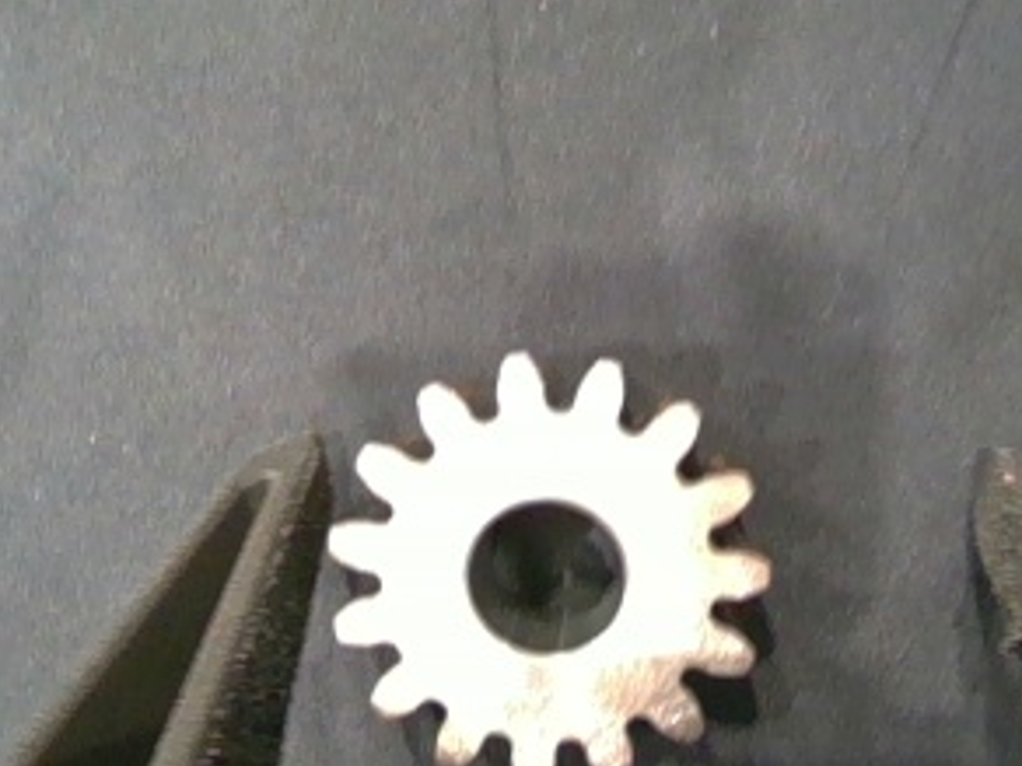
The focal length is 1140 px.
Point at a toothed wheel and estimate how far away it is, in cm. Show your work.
Pixel: (554, 571)
Edges: (533, 360), (564, 743)
Size in pixels = √((564 - 533)² + (743 - 360)²) = 384 px
True size ≈ 3.9 cm
Distance from the camera = focal length × true size / size in pixels = 1140 × 3.9 / 384 = 11.6 cm
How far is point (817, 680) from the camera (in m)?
0.137
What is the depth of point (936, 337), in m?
0.131
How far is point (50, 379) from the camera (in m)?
0.135
